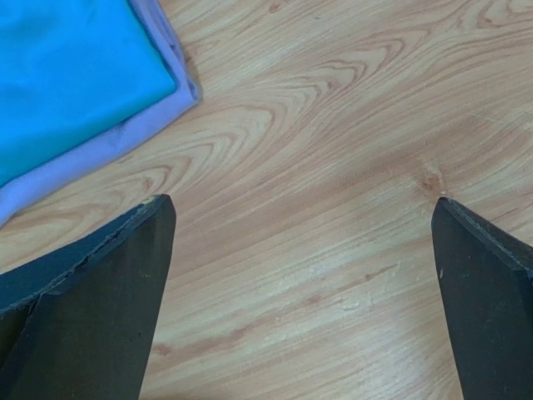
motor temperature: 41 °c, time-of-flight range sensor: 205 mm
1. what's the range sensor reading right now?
the time-of-flight range sensor reads 205 mm.
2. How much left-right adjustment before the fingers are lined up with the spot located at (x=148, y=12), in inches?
Left: 4.6 in.
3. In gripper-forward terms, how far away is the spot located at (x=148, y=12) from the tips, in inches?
9.5 in.
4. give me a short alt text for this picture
a wrist camera view of folded cloth on a wood-grain surface, between dark gripper fingers.
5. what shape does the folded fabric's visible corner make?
it makes a roughly right-angled corner with slightly rounded edges.
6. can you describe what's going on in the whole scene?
the camera is looking down at a light wood-grain surface, with two dark gripper fingers coming in from the lower left and right. some folded blue and lilac fabric sits in the top left corner. the space between the fingers is empty.
